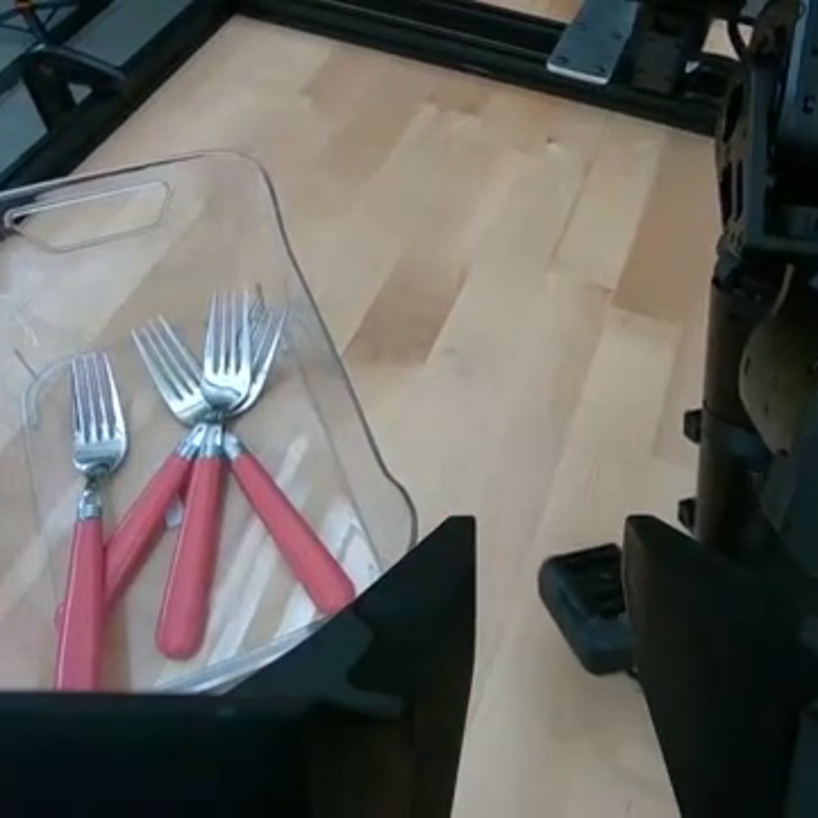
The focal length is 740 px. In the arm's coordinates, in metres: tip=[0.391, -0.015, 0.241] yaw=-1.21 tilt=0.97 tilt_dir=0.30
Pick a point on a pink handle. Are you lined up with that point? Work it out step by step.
Pink handle: at (80, 635)
Going straight down, the gripper lands at: (454, 802)
Gap right in the picture ≈ -0.167 m
Gap up in the picture ≈ 0.061 m
Picture right, in the arm's axes = (cos(yaw), sin(yaw)) = (cos(-1.21), sin(-1.21)) = (0.353, -0.936)
Picture up, in the arm's axes = (-sin(yaw), cos(yaw)) = (0.936, 0.353)
Move = gap right * picture right + gap up * picture up = -0.167 * (0.353, -0.936) + 0.061 * (0.936, 0.353) = (-0.002, 0.178) m
Goal = tip + move = (0.391, -0.015) + (-0.002, 0.178) = (0.389, 0.163) m
Length of the move = sqrt((-0.002)^2 + 0.178^2) = 0.178 m
Lined up (within 0.02 m)? 0.178 >= 0.02, so no
